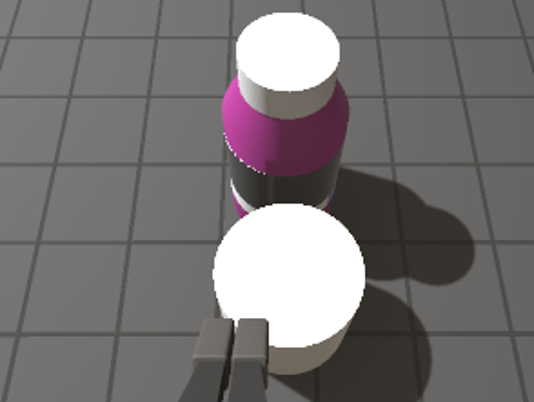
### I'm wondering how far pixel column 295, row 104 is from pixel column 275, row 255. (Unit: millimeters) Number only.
49

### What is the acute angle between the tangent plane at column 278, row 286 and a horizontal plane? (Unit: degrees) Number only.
0

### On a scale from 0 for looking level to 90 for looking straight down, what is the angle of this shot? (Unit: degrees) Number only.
63

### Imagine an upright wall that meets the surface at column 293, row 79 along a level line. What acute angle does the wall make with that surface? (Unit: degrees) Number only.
90

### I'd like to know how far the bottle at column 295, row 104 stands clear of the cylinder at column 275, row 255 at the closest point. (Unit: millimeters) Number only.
6

